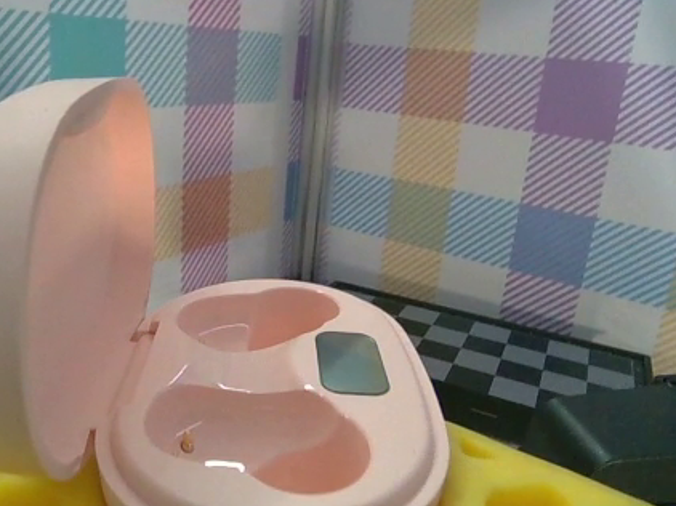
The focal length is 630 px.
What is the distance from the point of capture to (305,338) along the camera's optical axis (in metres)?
0.084

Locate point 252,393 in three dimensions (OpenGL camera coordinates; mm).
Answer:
(-10, -16, -71)

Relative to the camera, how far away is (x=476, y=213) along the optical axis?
838 mm

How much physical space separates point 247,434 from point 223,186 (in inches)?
28.89

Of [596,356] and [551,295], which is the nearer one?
[596,356]

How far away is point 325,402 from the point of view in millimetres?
71

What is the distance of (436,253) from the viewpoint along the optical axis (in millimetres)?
879

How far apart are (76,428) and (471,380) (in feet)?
1.879

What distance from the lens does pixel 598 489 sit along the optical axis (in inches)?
2.78

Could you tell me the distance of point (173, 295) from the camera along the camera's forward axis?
74.6cm

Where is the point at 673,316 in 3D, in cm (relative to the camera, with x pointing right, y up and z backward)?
(37.4, -7.0, -74.9)

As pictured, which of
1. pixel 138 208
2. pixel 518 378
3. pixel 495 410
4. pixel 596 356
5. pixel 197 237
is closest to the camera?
pixel 138 208

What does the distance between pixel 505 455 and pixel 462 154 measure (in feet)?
2.567

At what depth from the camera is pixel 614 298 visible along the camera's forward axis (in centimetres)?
77.6

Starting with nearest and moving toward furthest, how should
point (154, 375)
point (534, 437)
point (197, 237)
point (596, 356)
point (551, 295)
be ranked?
1. point (154, 375)
2. point (534, 437)
3. point (596, 356)
4. point (197, 237)
5. point (551, 295)

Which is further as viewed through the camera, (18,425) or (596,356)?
(596,356)

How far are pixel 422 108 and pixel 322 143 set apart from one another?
0.151m

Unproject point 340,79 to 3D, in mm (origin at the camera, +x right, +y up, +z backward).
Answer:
(3, 248, -893)

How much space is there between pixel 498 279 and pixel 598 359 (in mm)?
188

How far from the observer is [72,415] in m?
0.065

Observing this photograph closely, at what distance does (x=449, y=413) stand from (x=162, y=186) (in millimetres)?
383

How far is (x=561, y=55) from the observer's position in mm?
746

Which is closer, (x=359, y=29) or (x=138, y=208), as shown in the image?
(x=138, y=208)
